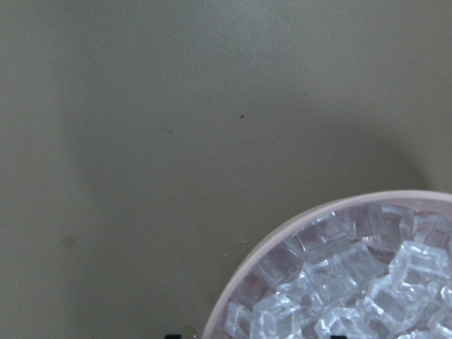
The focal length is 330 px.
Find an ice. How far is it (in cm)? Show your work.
Pixel: (277, 314)
Edges: (253, 315), (300, 315)
Span in pixels = 300 - 253 = 47 px
Real span ≈ 2.8 cm
Depth = focal length · real span / span in pixels = 330 · 2.8 / 47 = 19.7 cm
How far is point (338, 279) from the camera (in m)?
0.191
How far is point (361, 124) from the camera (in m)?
0.245
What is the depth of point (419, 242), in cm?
18.8
